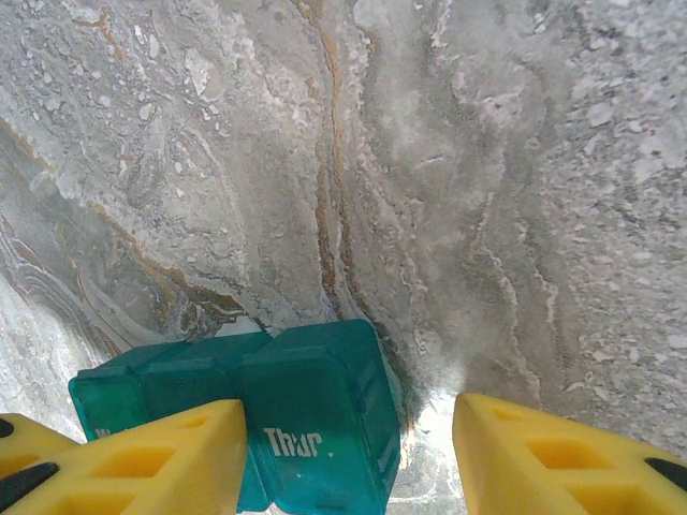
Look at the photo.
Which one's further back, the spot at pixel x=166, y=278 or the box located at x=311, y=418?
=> the spot at pixel x=166, y=278
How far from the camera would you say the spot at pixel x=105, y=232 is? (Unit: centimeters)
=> about 13.2cm
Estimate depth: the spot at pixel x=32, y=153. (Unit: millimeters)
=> about 138mm
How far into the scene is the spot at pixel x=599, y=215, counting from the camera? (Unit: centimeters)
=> about 8.0cm
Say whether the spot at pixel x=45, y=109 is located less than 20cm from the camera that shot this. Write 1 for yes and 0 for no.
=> 1
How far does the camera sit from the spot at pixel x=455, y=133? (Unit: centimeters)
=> about 8.7cm
